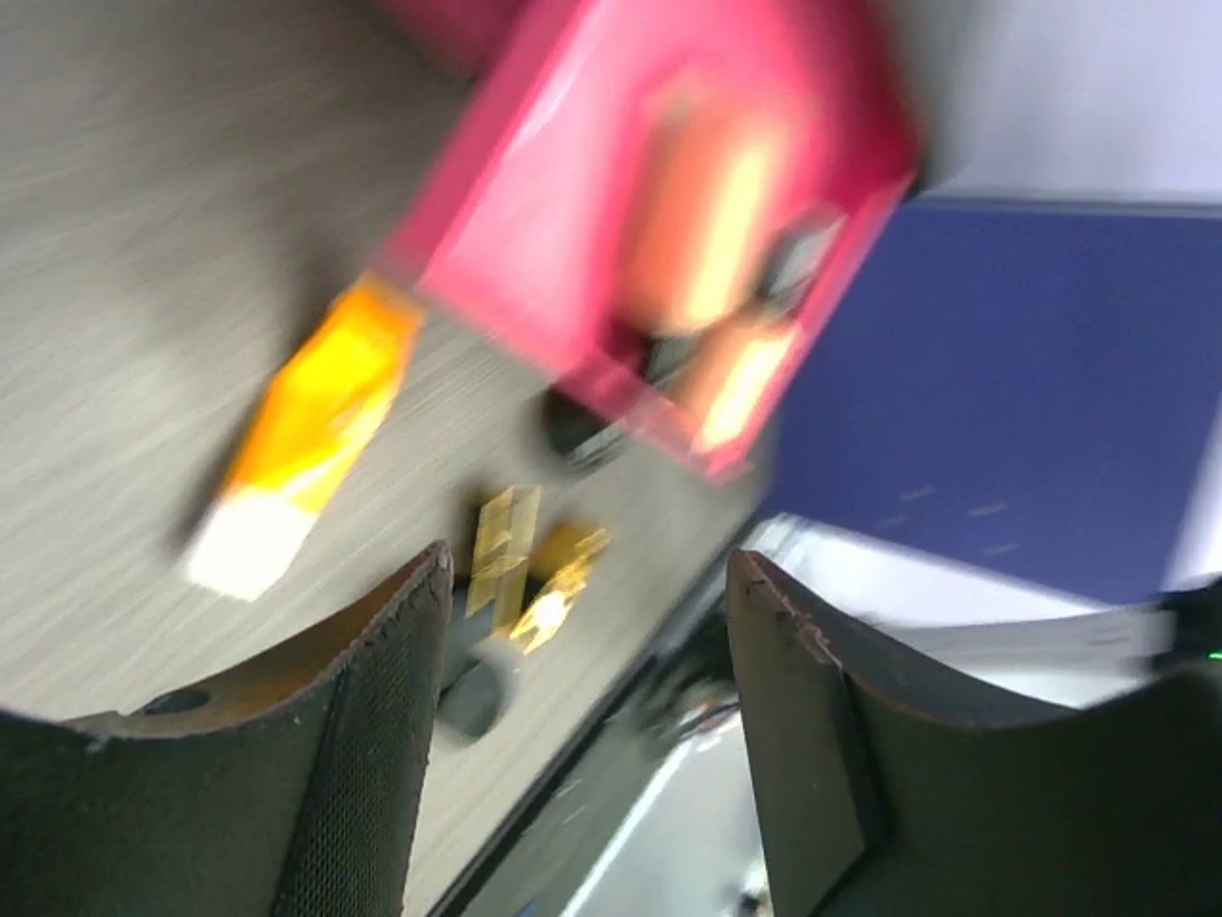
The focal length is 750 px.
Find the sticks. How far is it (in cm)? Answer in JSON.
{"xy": [520, 574], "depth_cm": 42.3}
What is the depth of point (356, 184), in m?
0.292
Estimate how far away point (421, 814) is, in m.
0.401
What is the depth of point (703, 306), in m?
0.237
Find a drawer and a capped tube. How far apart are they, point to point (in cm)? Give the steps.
Drawer: at (554, 211), depth ≈ 20.2 cm
Capped tube: at (296, 449), depth ≈ 27.0 cm
Gap in the image plane ≈ 11.7 cm
Depth gap = 27.0 - 20.2 = 6.8 cm
Total distance = sqrt(gap in the image plane^2 + depth gap^2) = sqrt(11.7^2 + 6.8^2) = 13.5 cm
